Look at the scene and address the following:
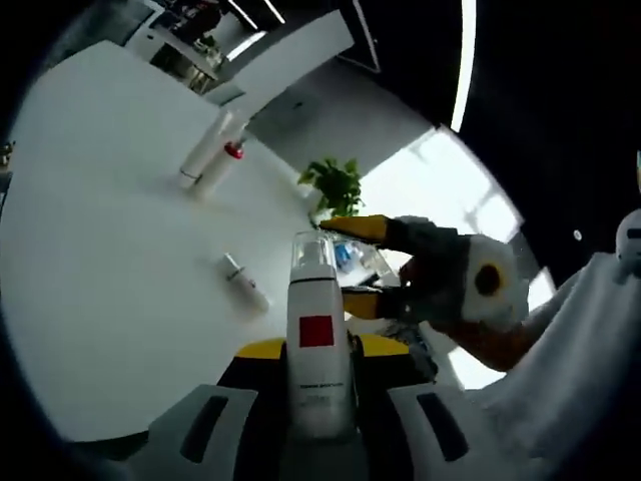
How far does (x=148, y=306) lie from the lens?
0.564 ft

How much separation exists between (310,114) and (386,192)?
169.3 cm

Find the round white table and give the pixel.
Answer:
(100, 261)

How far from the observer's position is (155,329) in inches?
6.45

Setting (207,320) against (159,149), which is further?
(159,149)

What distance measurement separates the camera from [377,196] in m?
2.515

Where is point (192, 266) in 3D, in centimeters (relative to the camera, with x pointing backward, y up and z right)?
(-27.4, -3.9, -19.8)

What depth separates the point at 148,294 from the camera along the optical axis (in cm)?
18.1

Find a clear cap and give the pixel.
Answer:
[312, 251]

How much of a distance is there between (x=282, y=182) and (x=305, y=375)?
42.70 inches

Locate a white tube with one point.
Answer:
(205,150)

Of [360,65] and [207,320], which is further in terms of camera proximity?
[360,65]

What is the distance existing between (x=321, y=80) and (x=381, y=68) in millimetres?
1041

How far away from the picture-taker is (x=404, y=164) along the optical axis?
244.2 cm

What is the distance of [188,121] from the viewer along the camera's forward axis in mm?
516

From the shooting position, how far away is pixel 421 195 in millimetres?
2351

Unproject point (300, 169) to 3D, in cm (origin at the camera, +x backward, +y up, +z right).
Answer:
(-285.1, 98.2, -32.9)

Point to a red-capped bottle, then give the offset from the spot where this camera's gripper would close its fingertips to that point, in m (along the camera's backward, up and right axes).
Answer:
[226, 160], offset (-0.227, 0.200, -0.181)

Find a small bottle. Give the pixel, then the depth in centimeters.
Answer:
(245, 284), 32.5 centimeters

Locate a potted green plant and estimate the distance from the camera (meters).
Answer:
[336,185], 1.121 meters

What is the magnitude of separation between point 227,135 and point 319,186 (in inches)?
32.71

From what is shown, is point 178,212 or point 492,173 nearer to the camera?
point 178,212

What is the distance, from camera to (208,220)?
1.217ft
